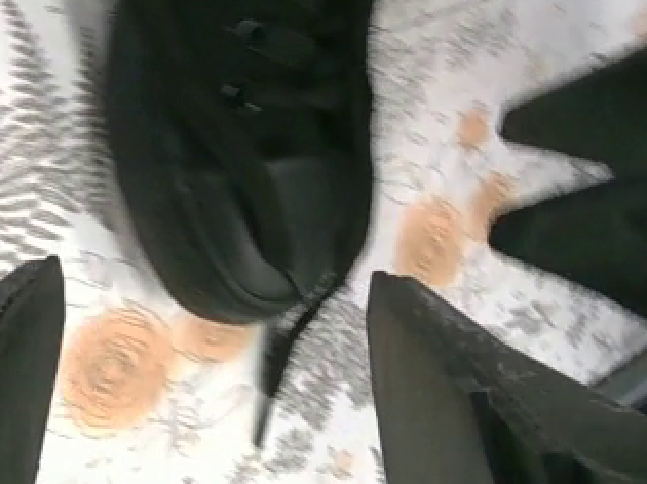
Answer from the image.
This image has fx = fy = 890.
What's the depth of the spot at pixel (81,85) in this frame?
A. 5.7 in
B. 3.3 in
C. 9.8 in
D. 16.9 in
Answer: C
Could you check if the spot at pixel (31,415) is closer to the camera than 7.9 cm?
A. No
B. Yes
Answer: A
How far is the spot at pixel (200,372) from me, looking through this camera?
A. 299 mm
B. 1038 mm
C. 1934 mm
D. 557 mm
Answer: A
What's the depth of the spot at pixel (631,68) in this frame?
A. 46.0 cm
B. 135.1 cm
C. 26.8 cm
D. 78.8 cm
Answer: C
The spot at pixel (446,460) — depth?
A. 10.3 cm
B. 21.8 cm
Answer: A
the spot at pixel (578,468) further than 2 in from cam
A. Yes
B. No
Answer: A
